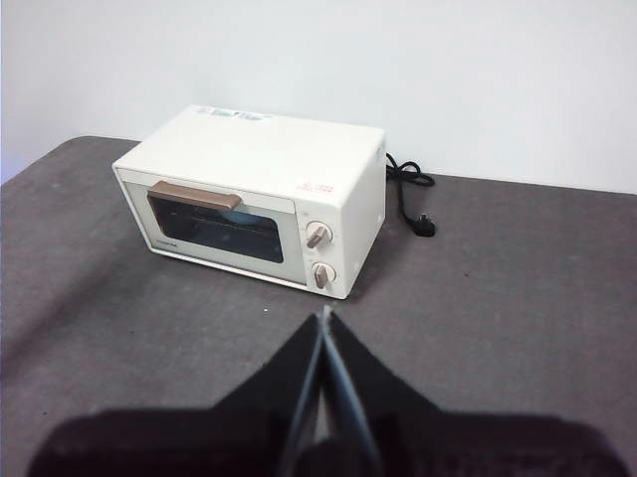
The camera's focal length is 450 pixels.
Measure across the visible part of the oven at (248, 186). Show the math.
True size ≈ 26.6 cm
Edge pixels: (238, 274), (258, 113)
Apparent size = sqrt((258 - 238)^2 + (274 - 113)^2) = 162 px
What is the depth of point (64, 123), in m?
1.156
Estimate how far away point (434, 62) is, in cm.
80.2
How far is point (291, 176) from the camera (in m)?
0.600
